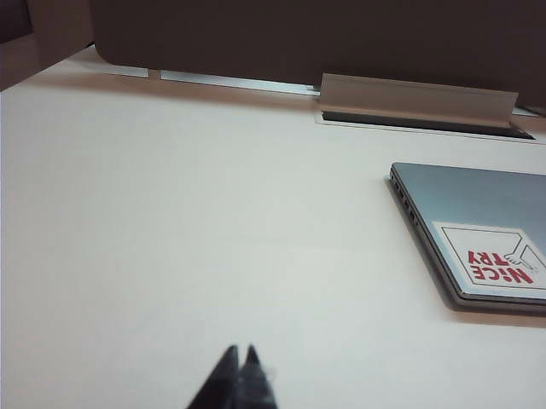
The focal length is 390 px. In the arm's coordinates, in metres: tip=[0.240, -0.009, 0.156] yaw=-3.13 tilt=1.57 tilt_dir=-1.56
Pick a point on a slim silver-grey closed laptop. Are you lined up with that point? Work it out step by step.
Slim silver-grey closed laptop: at (478, 231)
Going straight down, the gripper lands: below the picture
Offset right in the picture ≈ 0.206 m
Offset up in the picture ≈ 0.255 m
Picture right, in the arm's axes = (cos(yaw), sin(yaw)) = (cos(-3.13), sin(-3.13)) = (-1.000, -0.012)
Picture up, in the arm's axes = (-sin(yaw), cos(yaw)) = (0.012, -1.000)
Move = offset right × picture right + offset up × picture up = 0.206 × (-1.000, -0.012) + 0.255 × (0.012, -1.000) = (-0.203, -0.257) m
Goal = tip + move = (0.240, -0.009) + (-0.203, -0.257) = (0.037, -0.266) m
Length of the move = √((-0.203)² + (-0.257)²) = 0.328 m
Lined up (within 0.02 m)? 0.328 ≥ 0.02, so no
